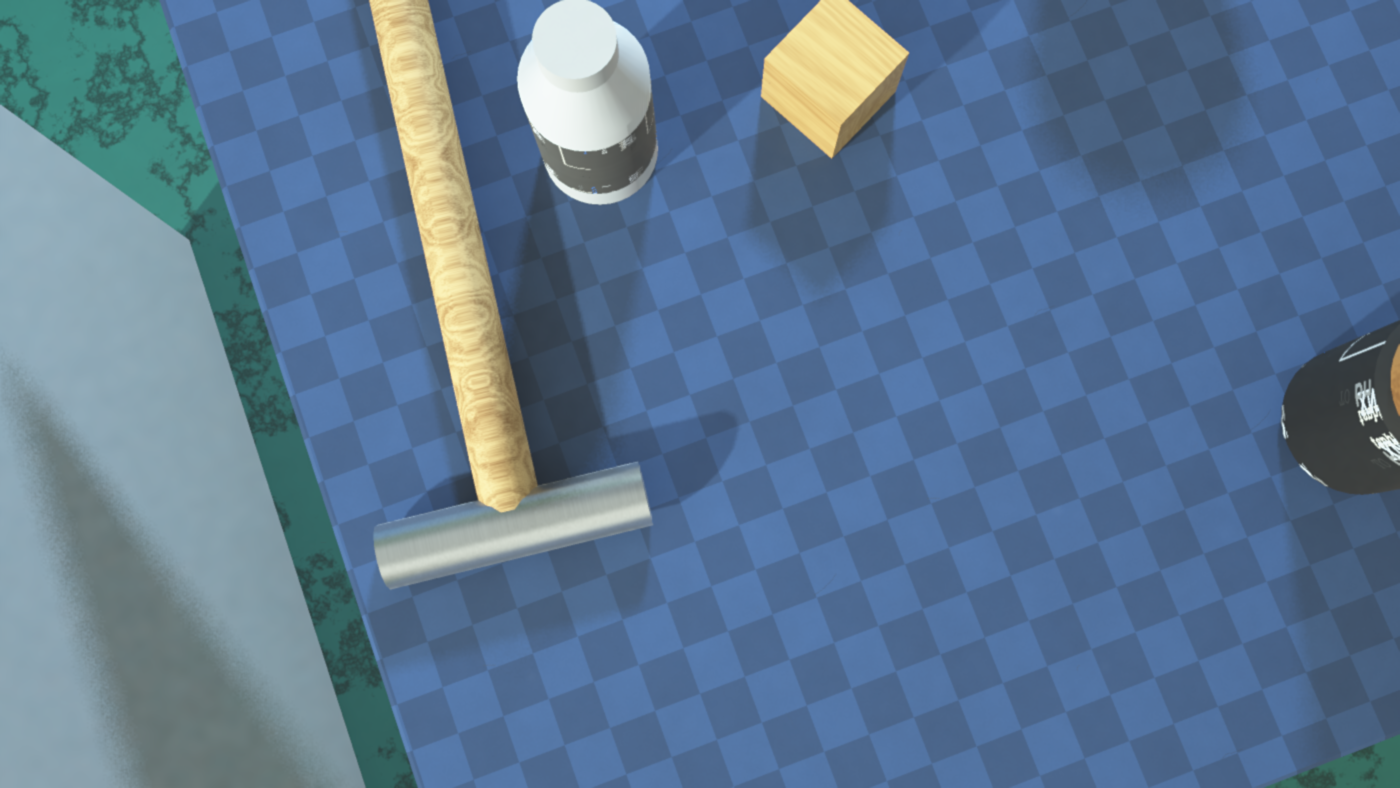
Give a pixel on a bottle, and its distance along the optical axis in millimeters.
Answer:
(589,102), 503 millimeters

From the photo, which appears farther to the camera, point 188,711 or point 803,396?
point 188,711

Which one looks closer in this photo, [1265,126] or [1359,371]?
[1359,371]

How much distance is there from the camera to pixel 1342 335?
586 millimetres

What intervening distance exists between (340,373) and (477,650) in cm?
13.2

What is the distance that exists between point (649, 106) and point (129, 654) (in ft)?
1.789

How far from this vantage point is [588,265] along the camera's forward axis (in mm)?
593

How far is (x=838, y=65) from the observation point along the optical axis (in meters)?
0.563

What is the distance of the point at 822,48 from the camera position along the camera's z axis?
1.850 feet

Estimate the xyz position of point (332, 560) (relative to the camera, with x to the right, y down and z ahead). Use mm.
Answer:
(-345, 156, 1289)

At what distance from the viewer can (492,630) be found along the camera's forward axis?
569 mm

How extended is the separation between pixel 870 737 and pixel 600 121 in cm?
26.9

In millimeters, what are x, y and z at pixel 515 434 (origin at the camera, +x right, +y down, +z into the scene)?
(-75, 17, 560)

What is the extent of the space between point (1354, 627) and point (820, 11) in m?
0.336

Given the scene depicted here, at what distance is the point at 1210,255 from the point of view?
59.2 cm

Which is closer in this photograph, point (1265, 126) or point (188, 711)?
point (1265, 126)

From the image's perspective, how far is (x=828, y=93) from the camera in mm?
561

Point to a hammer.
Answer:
[475, 353]

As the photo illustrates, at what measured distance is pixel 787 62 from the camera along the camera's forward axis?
563mm
